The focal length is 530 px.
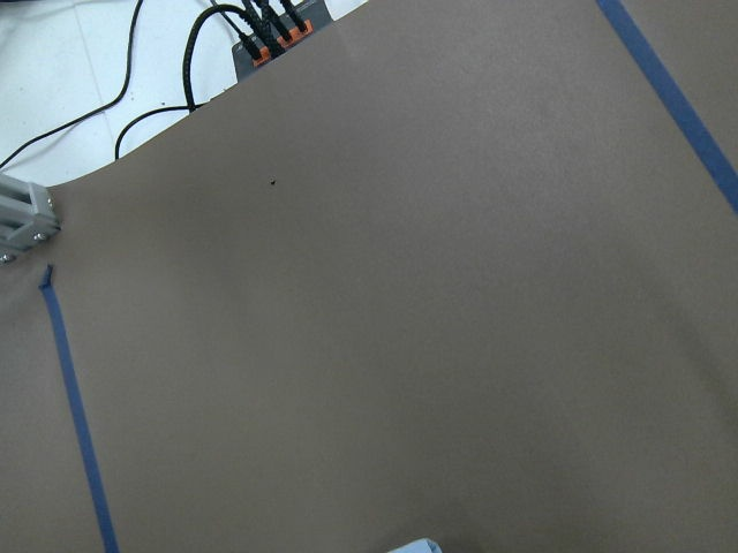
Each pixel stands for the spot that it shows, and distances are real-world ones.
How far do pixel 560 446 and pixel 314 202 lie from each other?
0.19m

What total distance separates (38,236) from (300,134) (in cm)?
20.1

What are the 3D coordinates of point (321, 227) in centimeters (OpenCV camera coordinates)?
(-3.0, -2.8, 32.0)

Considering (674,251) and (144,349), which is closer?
(674,251)

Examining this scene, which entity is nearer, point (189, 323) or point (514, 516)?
point (514, 516)

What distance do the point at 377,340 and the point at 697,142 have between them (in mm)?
191

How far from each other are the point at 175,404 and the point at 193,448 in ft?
0.10

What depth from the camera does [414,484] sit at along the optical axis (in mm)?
277

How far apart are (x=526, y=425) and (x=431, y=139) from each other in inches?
6.46

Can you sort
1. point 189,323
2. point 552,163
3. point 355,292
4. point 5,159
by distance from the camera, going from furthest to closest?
point 5,159, point 189,323, point 355,292, point 552,163

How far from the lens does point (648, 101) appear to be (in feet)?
0.90

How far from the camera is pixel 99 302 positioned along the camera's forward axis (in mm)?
363

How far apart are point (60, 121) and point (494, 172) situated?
48.1cm

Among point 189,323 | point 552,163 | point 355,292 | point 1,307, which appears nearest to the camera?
point 552,163

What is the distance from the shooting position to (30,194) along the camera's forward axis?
14.15 inches

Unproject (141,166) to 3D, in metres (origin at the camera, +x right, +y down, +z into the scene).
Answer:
(-0.160, -0.076, 0.371)

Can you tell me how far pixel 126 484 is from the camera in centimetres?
33.1

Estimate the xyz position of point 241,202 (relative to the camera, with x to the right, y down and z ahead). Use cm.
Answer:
(-8.2, -4.6, 34.1)

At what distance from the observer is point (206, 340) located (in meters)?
0.33

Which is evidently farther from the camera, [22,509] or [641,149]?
[22,509]

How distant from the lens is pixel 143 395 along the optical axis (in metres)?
0.34

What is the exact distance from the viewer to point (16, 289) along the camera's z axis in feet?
1.27

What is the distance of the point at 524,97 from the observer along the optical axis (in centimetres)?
29.5
